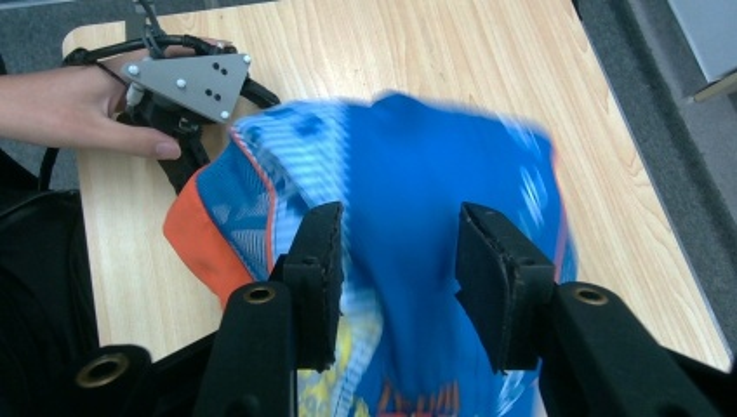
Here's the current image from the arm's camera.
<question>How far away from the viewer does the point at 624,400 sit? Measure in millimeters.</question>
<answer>47mm</answer>
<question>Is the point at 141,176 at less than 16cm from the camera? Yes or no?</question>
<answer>no</answer>
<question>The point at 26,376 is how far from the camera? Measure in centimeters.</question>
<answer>33.6cm</answer>
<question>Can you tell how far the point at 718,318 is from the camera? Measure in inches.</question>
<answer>39.3in</answer>
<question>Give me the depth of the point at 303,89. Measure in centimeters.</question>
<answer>40.8cm</answer>
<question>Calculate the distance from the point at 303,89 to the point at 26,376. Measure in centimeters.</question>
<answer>37.1cm</answer>
